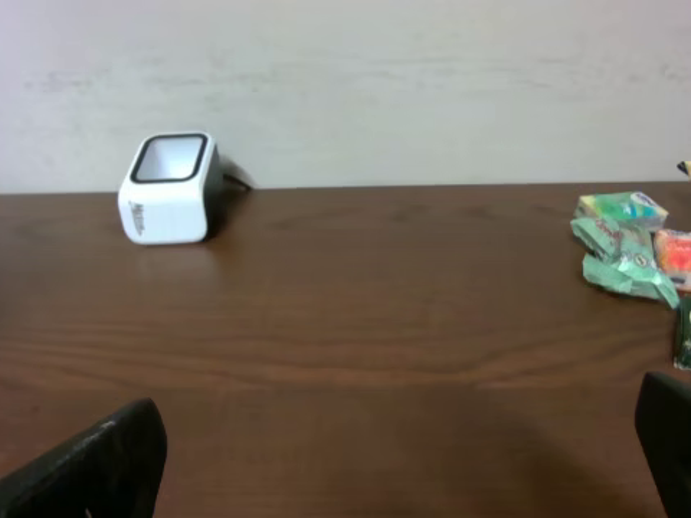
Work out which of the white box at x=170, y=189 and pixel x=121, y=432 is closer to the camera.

Pixel x=121, y=432

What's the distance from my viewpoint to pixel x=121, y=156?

24.8 in

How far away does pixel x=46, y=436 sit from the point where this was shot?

12.2 in

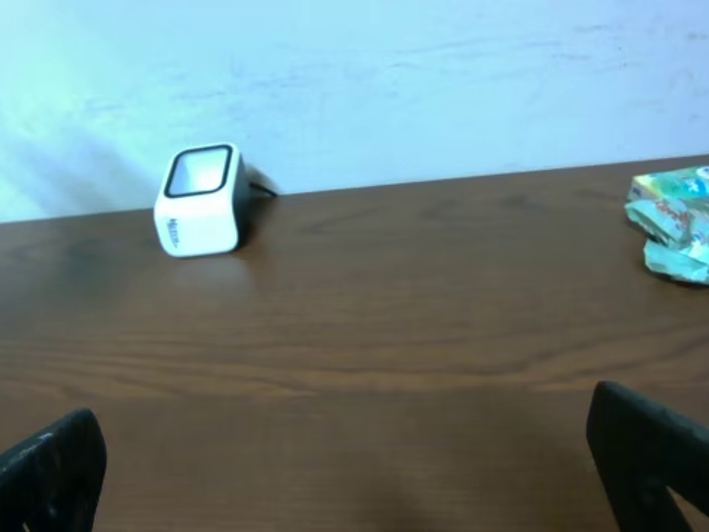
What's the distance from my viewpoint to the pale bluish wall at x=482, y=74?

21.2 in

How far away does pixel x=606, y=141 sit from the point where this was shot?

22.4 in

